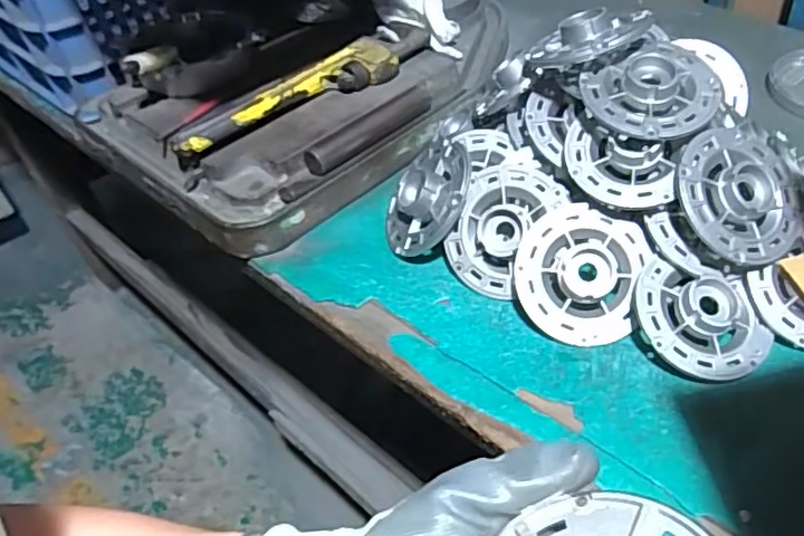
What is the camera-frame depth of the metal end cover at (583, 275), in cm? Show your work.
Edge pixels: (582, 203), (582, 347)
Actual size parallel to the image plane ~ 11.2 cm
Size in the image = 347 - 203 = 144 px
Focal length ~ 680 px
Depth = focal length * actual size / size in the image = 680 * 11.2 / 144 = 52.9 cm
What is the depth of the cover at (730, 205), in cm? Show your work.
Edge pixels: (749, 124), (748, 269)
Actual size parallel to the image plane ~ 11.2 cm
Size in the image = sqrt((749 - 748)**2 + (269 - 124)**2) = 145 px
Depth = focal length * actual size / size in the image = 680 * 11.2 / 145 = 52.5 cm
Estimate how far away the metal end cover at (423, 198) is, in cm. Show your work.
Edge pixels: (454, 140), (403, 258)
Actual size parallel to the image plane ~ 11.4 cm
Size in the image = sqrt((454 - 403)**2 + (258 - 140)**2) = 129 px
Depth = focal length * actual size / size in the image = 680 * 11.4 / 129 = 60.1 cm
